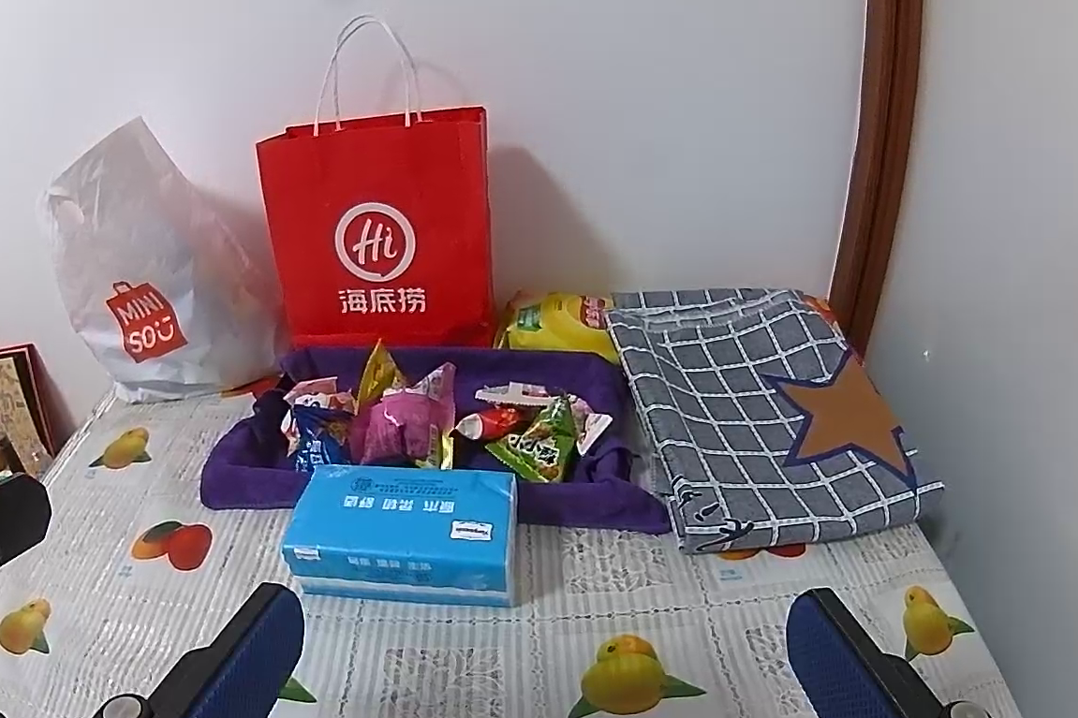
Operator: is the blue tissue pack over 5 cm wide
(yes/no)
Robot: yes
Operator: Which is further off, the blue tissue pack or the purple cloth at (244,470)?
Robot: the purple cloth
Operator: Give me the range from the camera to the red paper bag at (380,226).
Robot: approximately 52.5 cm
